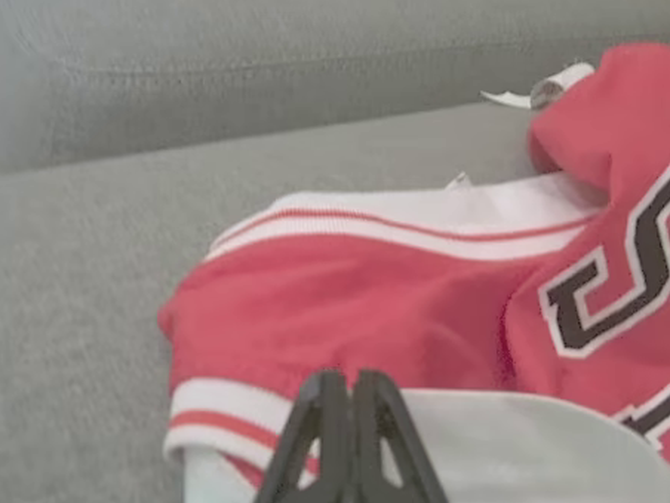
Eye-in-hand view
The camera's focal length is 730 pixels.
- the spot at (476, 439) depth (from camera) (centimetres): 12.4
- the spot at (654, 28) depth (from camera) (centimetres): 57.4
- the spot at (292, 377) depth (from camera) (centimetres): 14.2
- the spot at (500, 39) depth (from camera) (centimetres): 51.7
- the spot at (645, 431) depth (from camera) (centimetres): 16.6
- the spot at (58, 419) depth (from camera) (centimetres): 17.1
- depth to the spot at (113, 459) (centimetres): 16.2
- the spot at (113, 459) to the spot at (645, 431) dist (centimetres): 12.4
